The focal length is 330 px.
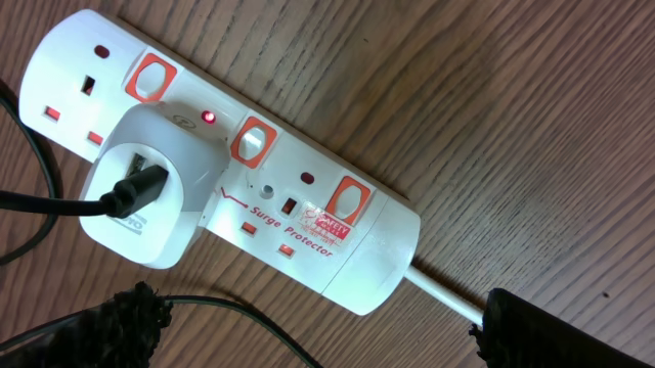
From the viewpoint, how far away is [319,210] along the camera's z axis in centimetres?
16.4

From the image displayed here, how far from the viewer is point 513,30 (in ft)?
0.52

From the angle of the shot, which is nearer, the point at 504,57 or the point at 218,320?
the point at 504,57

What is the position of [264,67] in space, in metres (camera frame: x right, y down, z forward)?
(-0.031, -0.059, 0.169)

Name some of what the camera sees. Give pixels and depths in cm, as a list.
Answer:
- small red light [210, 118]: 15.4 cm
- white socket strip [338, 219]: 16.5 cm
- white adapter [162, 225]: 13.3 cm

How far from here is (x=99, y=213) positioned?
10.1cm

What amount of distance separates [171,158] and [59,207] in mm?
40

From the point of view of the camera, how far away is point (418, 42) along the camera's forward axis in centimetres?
16.3

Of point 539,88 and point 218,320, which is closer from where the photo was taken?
point 539,88

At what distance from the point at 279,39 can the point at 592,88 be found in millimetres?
159

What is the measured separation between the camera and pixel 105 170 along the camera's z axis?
0.13m

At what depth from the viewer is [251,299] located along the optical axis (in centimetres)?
21.4

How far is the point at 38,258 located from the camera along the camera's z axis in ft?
0.70

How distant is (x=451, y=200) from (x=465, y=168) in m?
0.02

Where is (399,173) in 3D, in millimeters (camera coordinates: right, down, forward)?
(41, -5, 183)

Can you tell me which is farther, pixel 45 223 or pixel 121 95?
pixel 45 223

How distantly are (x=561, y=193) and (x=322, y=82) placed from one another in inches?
5.70

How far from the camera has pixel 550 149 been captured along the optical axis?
17.5 cm
